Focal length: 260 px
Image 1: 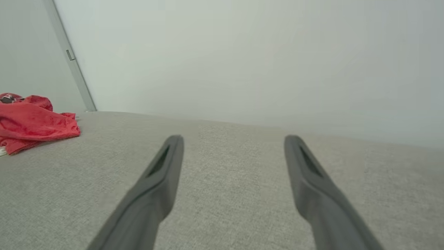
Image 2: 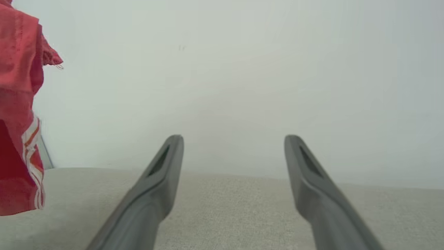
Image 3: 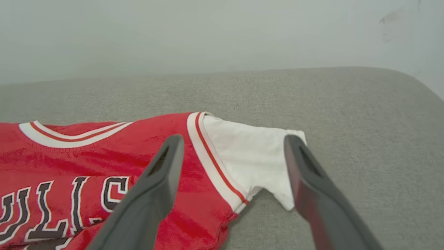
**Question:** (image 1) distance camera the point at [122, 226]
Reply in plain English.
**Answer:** Along the camera's viewing axis, the point at [122, 226] is 7 cm out.

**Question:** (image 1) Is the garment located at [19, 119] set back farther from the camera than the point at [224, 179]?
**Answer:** yes

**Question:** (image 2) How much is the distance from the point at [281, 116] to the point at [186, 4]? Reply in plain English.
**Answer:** The 3D distance between the point at [281, 116] and the point at [186, 4] comes to 35 cm.

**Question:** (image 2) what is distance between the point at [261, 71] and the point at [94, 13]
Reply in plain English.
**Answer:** The 3D distance between the point at [261, 71] and the point at [94, 13] comes to 50 cm.

